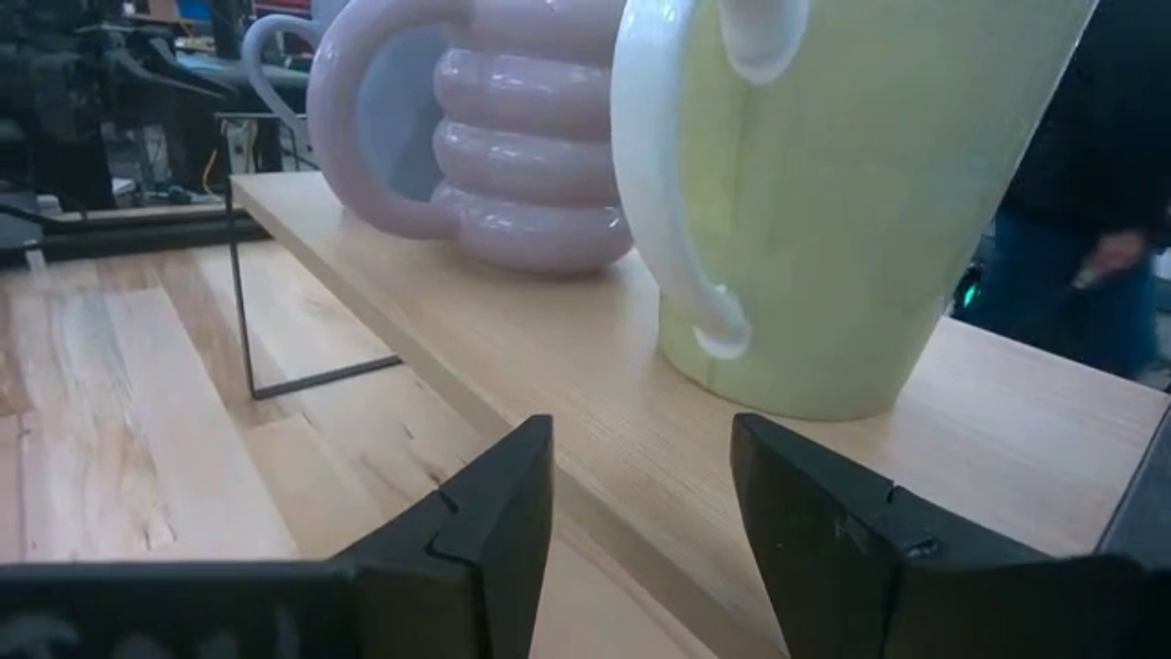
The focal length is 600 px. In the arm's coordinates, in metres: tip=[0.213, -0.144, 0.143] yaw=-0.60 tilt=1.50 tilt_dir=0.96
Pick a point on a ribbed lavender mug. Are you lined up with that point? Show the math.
Ribbed lavender mug: at (522, 207)
Where the gripper would land if it went straight down: (619, 538)
Error right in the picture: about -0.036 m
Error up in the picture: about 0.129 m
Picture right, in the arm's axes = (cos(yaw), sin(yaw)) = (cos(-0.60), sin(-0.60)) = (0.825, -0.565)
Picture up, in the arm's axes = (-sin(yaw), cos(yaw)) = (0.565, 0.825)
Move = error right * picture right + error up * picture up = -0.036 * (0.825, -0.565) + 0.129 * (0.565, 0.825) = (0.043, 0.127) m
Target = tip + move = (0.213, -0.144) + (0.043, 0.127) = (0.256, -0.017) m
Length of the move = sqrt(0.043^2 + 0.127^2) = 0.134 m
Lined up (within 0.02 m)? 0.134 >= 0.02, so no
